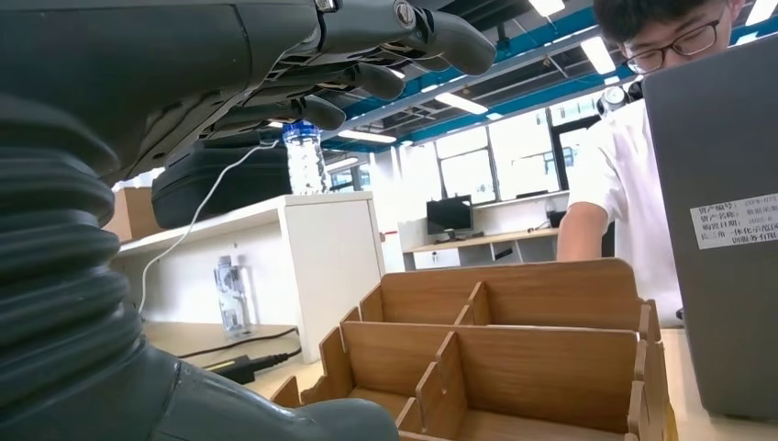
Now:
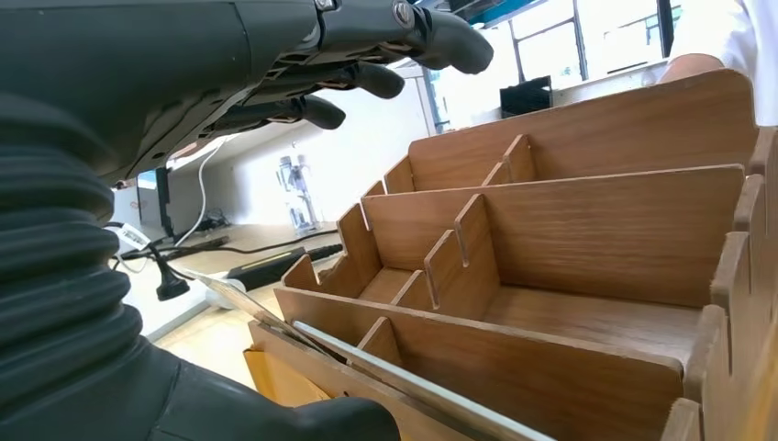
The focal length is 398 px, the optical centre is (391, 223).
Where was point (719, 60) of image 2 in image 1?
[603, 209]
